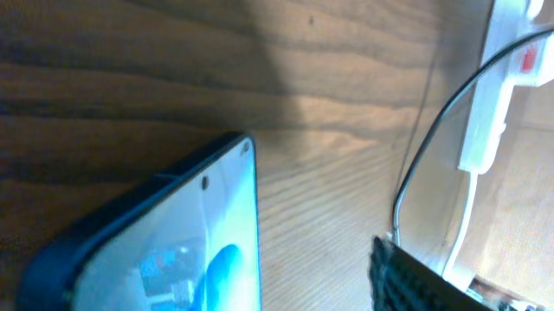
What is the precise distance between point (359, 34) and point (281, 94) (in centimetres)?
5.9

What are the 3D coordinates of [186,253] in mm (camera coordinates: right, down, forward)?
(-25, 27, 77)

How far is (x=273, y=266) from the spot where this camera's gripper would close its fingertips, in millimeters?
46

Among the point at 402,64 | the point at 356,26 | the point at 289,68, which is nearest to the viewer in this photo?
the point at 289,68

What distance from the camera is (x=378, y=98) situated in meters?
0.17

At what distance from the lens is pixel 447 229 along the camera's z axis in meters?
0.37

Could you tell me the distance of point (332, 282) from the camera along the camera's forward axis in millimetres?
184

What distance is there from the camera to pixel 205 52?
87mm

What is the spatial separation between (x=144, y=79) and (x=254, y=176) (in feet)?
0.17

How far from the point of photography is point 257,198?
0.12 m

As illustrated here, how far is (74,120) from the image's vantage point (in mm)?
68

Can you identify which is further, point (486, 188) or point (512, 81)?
point (486, 188)

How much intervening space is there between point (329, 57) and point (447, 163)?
9.63 inches

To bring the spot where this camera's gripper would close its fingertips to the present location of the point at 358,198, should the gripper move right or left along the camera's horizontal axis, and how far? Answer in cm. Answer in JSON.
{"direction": "right", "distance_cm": 5.2}

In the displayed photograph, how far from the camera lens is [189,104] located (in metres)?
0.09

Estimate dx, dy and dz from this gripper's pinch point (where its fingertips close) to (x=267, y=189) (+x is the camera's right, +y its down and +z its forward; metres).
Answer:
(-0.004, -0.019, 0.025)

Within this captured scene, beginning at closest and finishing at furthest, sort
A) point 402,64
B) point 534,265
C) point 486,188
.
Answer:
point 402,64 → point 486,188 → point 534,265

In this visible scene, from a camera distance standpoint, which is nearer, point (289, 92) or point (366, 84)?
point (289, 92)

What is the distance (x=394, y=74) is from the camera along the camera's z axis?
0.571 ft

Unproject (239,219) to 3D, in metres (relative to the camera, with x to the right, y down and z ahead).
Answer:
(-0.014, 0.023, 0.102)

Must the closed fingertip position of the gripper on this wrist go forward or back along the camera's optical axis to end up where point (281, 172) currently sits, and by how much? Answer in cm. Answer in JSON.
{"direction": "forward", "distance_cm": 2.9}

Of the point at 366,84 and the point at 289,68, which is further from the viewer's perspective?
the point at 366,84

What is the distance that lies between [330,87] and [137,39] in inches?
3.38

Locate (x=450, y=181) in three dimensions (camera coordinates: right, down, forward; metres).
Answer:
(0.200, 0.031, 0.326)

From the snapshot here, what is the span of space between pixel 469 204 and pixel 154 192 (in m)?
0.40

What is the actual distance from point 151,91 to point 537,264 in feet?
2.83

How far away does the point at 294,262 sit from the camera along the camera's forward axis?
148 mm
